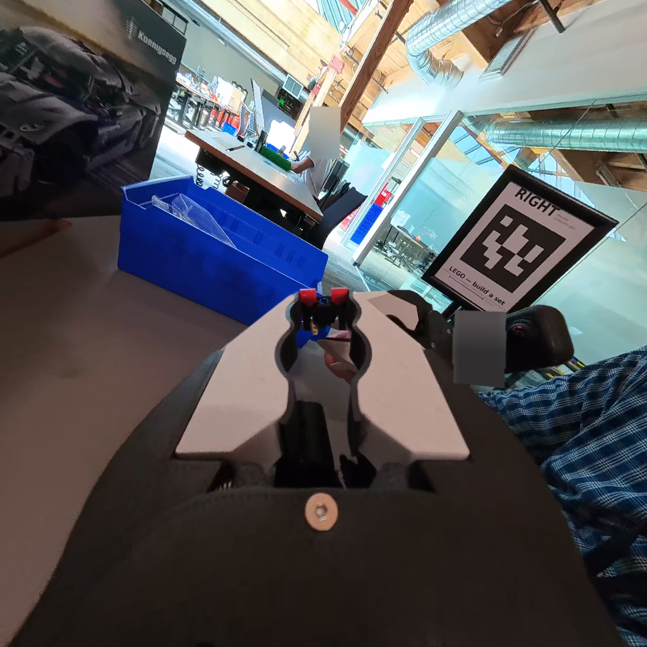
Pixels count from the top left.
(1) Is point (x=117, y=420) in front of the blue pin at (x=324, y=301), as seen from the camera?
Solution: no
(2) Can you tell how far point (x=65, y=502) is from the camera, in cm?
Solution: It's about 16.3 centimeters away.
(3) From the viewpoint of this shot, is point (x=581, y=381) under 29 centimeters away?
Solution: no
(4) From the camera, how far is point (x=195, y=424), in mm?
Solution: About 69 millimeters.
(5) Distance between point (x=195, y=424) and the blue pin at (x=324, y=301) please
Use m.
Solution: ~0.091 meters
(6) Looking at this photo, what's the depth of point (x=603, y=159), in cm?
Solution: Somewhere near 346.9 centimeters.
